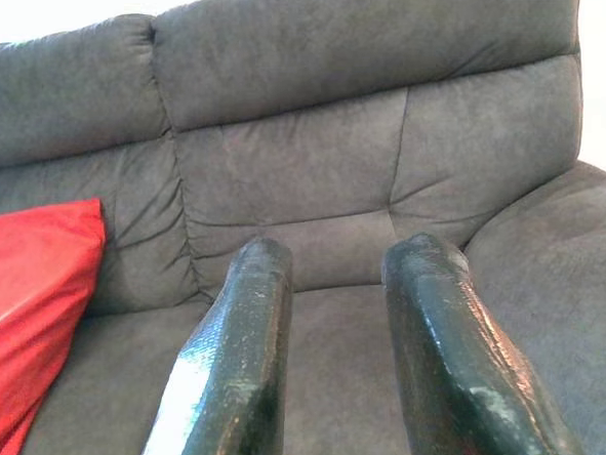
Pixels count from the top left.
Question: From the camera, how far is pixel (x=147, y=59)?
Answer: Around 71.2 cm

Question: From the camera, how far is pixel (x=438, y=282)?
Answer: Around 6.9 cm

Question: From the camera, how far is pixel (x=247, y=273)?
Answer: Around 7.7 cm

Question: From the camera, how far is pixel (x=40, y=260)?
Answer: Around 69.9 cm

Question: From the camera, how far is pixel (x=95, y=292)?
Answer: Around 78.5 cm

